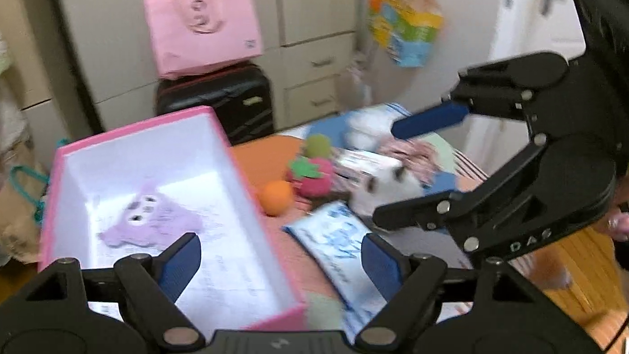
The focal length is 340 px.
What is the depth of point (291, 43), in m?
1.21
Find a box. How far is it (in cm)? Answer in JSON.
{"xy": [242, 286], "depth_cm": 33.5}
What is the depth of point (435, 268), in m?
0.09
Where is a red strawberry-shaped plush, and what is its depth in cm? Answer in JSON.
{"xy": [312, 176], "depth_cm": 41.0}
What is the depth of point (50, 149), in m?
1.08
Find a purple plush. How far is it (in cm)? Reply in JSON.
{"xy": [152, 220], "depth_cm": 36.4}
